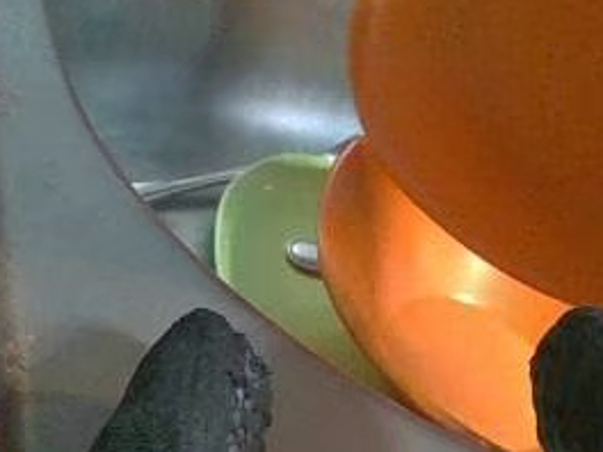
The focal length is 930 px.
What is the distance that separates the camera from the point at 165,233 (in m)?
0.14

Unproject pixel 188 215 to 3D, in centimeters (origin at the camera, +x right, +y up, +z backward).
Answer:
(-5.3, 0.4, -44.2)

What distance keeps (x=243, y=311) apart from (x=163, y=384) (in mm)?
48

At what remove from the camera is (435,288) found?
0.38 meters

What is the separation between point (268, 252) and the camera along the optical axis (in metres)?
0.41

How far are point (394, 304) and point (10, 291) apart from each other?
0.25m

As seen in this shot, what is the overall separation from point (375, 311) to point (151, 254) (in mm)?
212

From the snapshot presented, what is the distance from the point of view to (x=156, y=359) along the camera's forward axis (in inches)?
3.72

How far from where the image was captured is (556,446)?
97 millimetres

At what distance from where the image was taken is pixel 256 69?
47.6cm

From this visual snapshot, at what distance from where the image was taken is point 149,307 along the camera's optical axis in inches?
5.13

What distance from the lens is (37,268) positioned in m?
0.13

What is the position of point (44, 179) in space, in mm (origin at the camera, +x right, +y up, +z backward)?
(-40, 7, -145)

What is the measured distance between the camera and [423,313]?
0.36 meters

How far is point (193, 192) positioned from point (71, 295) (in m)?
0.33

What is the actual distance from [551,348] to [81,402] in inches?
2.23

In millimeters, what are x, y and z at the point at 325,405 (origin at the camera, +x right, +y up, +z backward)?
(3, -25, -126)
